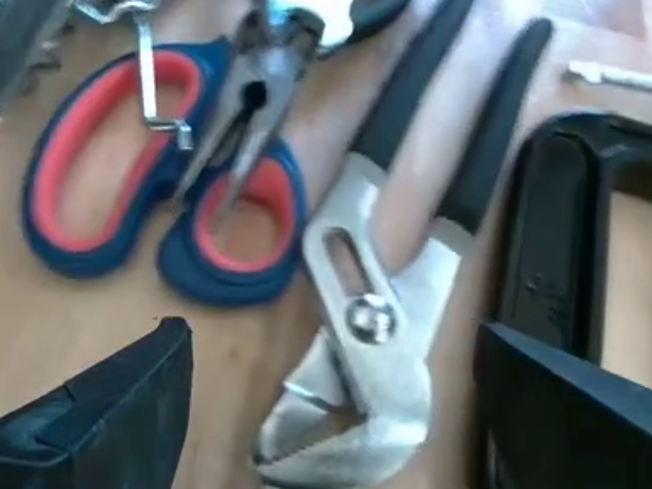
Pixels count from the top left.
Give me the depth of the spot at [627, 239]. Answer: That's 184 millimeters.
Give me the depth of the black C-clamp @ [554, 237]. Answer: That's 165 millimeters.
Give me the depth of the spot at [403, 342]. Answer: That's 141 millimeters.
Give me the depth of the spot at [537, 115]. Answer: That's 198 millimeters.
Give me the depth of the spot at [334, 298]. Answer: That's 140 millimeters.
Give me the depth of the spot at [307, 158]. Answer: That's 171 millimeters.
